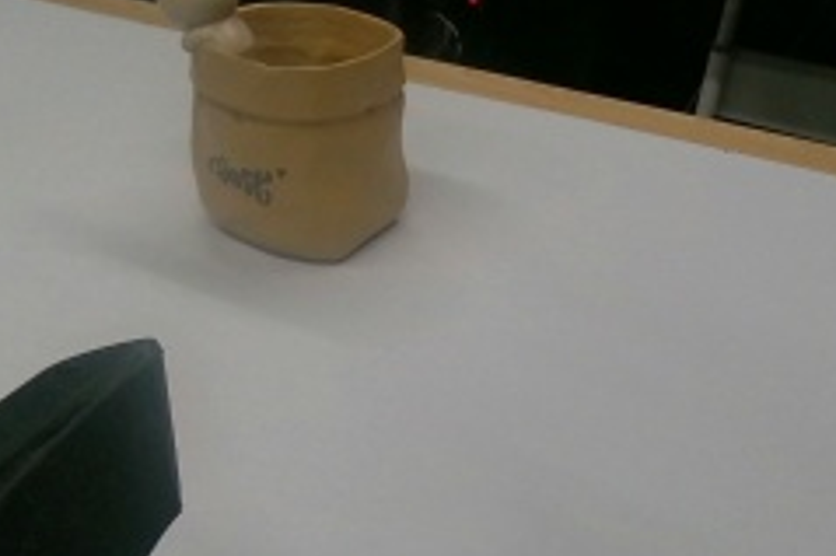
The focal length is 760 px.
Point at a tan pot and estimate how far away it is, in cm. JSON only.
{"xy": [299, 99], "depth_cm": 25.1}
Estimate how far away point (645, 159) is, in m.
0.383
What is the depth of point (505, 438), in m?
0.224
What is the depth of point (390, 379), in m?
0.243
